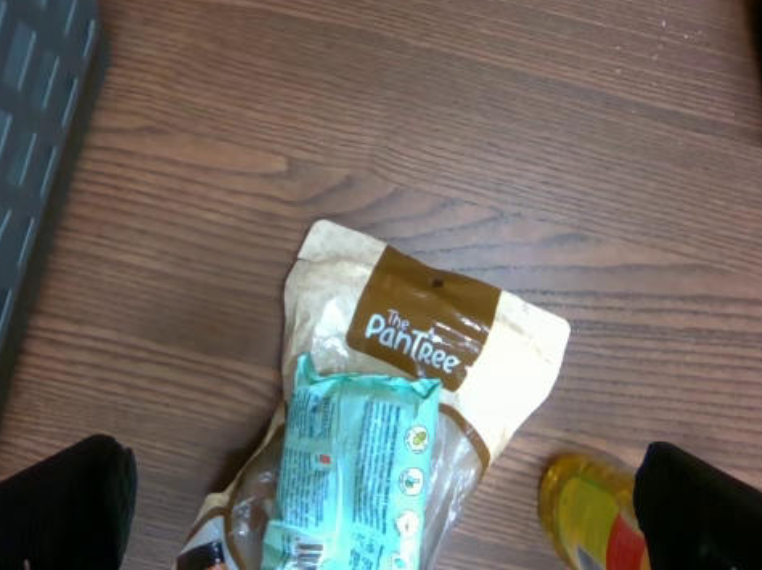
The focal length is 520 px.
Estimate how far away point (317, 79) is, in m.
0.31
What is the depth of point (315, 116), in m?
0.31
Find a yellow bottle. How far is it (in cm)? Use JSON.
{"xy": [587, 511], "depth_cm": 25.4}
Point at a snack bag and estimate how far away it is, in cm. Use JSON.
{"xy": [394, 318], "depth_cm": 27.1}
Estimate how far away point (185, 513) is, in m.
0.29
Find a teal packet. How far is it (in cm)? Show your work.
Pixel: (348, 516)
Opposite edges: (281, 461), (429, 482)
Apparent size = sqrt((429 - 281)**2 + (482 - 461)**2) = 149 px
True size ~ 7.1 cm
Distance from the camera = focal length * true size / apparent size = 520 * 7.1 / 149 = 24.8 cm
